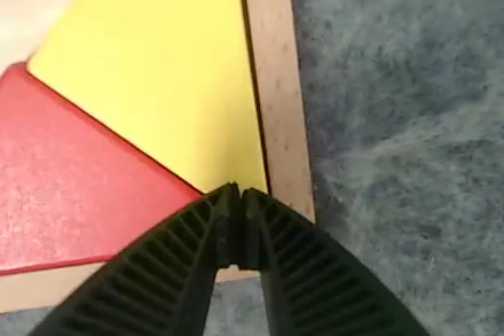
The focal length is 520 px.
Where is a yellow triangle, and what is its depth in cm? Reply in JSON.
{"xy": [147, 51], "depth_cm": 12.2}
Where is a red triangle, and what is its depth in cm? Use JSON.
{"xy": [38, 188], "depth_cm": 12.4}
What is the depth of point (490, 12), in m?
0.128
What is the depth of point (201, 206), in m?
0.116
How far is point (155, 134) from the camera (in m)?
0.123
